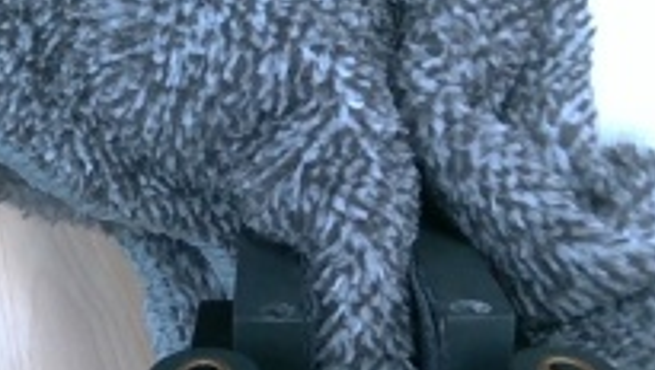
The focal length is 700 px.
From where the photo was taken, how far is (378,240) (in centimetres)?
8.4

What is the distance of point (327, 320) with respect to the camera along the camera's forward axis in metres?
0.081

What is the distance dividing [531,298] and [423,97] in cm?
3.0

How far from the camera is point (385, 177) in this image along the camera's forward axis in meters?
0.087

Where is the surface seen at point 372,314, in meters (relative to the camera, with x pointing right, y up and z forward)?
(0.005, -0.015, 0.080)

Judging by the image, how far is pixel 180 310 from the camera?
114 mm

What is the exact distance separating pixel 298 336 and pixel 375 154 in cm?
2.5

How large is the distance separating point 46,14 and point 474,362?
2.81 inches

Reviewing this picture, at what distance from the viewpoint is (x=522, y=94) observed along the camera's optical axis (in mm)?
98

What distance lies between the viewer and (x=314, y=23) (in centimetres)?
9.1

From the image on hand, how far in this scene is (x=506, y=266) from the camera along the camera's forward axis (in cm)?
9.0

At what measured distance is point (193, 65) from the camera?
0.299ft

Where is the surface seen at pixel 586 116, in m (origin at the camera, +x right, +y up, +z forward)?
(0.035, 0.009, 0.096)

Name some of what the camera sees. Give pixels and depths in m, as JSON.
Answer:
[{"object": "grey fluffy cloth", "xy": [250, 81], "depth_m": 0.090}]
